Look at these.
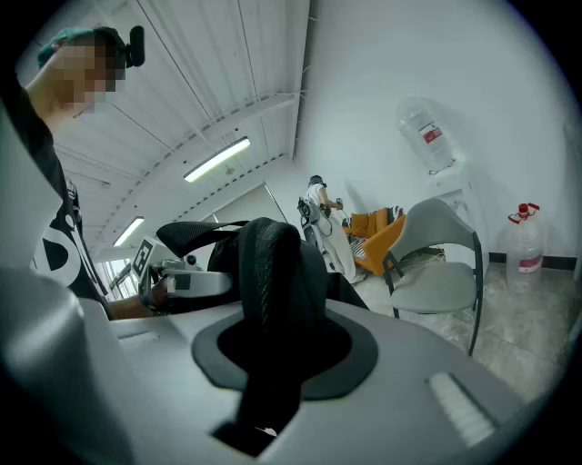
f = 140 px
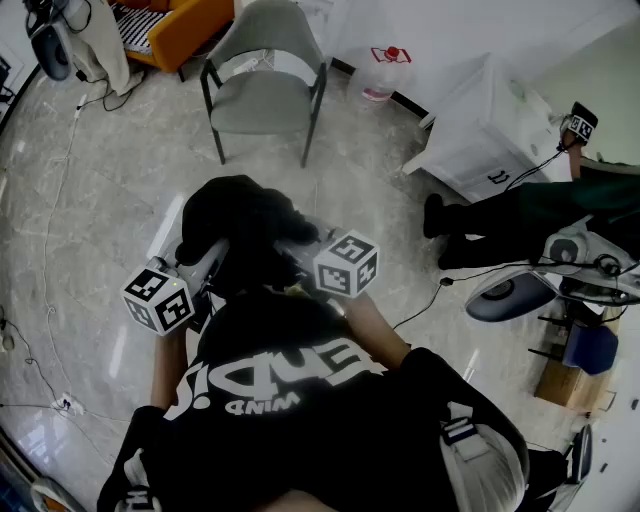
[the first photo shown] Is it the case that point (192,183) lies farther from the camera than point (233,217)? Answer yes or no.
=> No
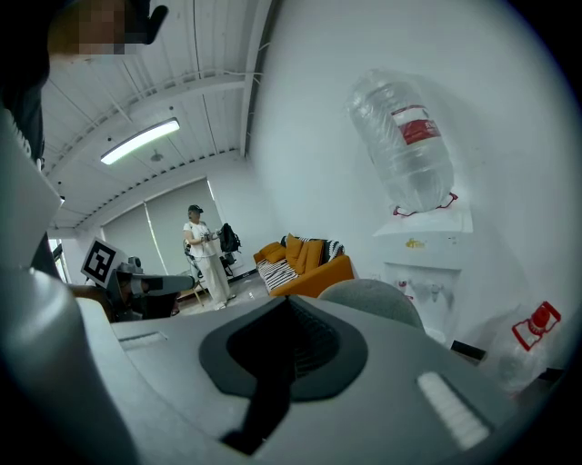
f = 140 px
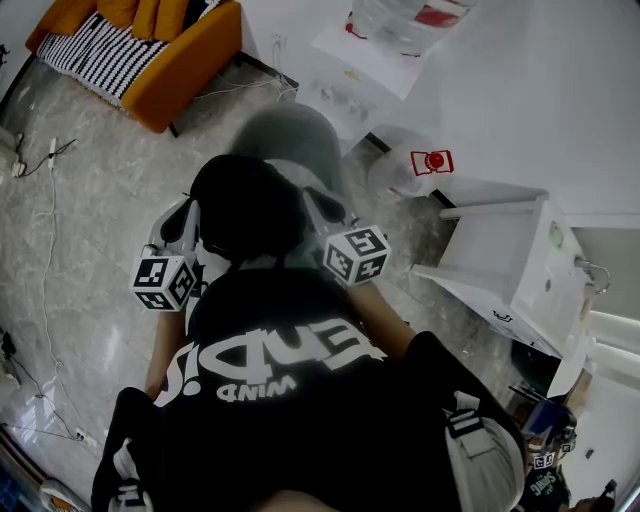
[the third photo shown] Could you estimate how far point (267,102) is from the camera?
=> Depth: 1.28 m.
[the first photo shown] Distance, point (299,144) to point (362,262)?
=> Best guess: 2.73 m.
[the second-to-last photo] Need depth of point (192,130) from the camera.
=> It's 1.68 m away.
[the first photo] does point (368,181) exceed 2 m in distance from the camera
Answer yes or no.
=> No
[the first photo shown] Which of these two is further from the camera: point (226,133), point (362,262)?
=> Point (226,133) is more distant.
